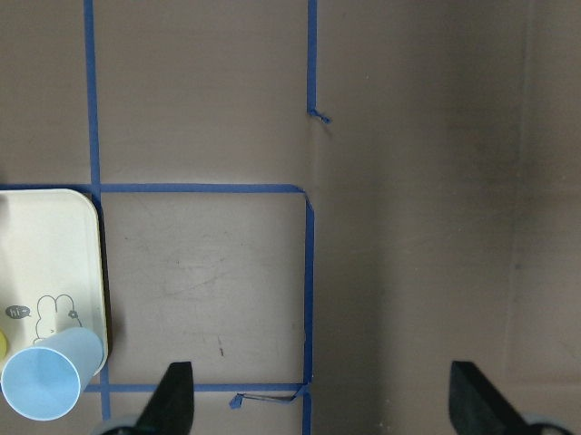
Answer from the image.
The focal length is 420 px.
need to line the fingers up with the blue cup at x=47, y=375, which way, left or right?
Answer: Left, I think.
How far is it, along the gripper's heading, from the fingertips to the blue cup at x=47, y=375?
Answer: It's 28.1 cm.
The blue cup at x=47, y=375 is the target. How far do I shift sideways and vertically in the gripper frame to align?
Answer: It's 28.2 cm left and 14.6 cm down.
